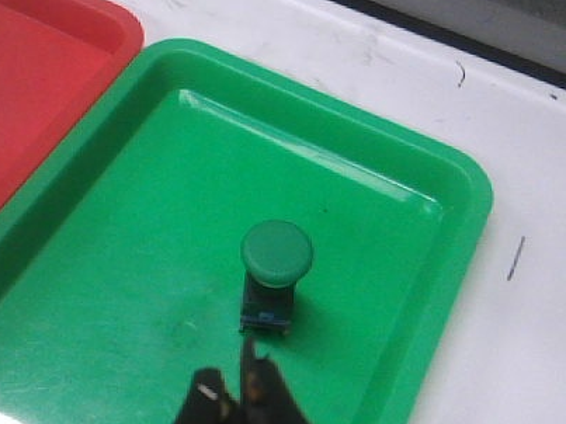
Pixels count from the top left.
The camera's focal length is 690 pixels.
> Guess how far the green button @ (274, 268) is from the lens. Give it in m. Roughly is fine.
Approximately 0.35 m.
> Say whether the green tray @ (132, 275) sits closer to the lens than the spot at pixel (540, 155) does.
Yes.
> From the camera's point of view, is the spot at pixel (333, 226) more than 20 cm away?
Yes.
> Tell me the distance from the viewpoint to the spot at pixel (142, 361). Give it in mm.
Approximately 389 mm.
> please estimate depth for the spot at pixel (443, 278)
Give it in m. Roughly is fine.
Approximately 0.42 m.
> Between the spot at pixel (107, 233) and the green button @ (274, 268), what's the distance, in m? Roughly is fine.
Approximately 0.14 m.
